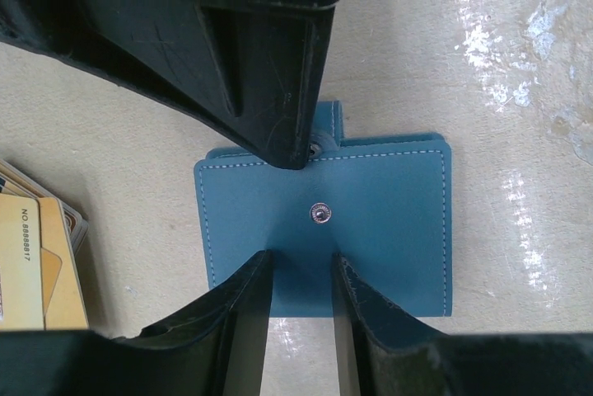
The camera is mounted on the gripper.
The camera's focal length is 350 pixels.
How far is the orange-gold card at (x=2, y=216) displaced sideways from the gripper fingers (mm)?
It comes to 138 millimetres to the left.
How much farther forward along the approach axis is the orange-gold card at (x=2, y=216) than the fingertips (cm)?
It's 2.2 centimetres.
